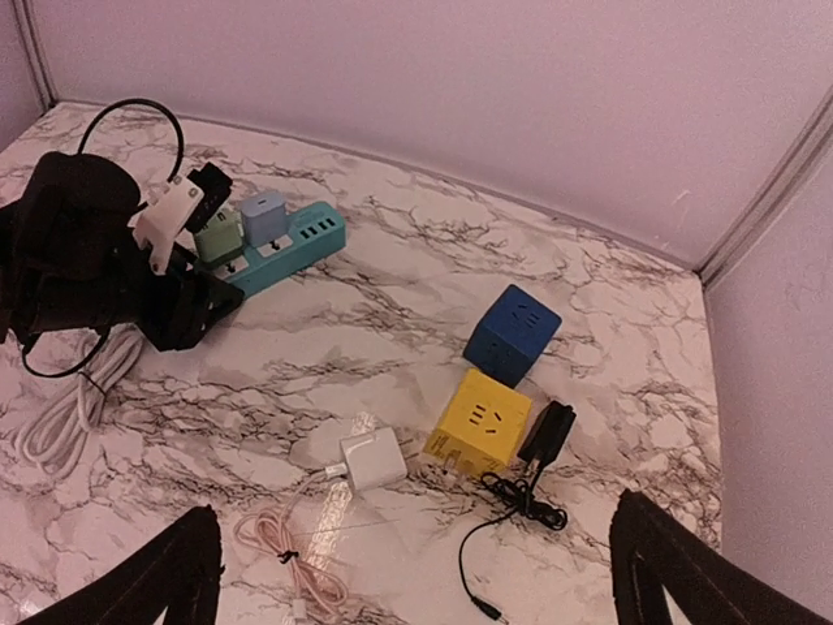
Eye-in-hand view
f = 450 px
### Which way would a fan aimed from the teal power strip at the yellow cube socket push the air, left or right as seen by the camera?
Right.

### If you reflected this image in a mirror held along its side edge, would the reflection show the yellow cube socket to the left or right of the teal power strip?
Left.

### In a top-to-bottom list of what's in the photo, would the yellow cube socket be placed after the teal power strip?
Yes.

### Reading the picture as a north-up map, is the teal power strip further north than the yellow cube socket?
Yes.

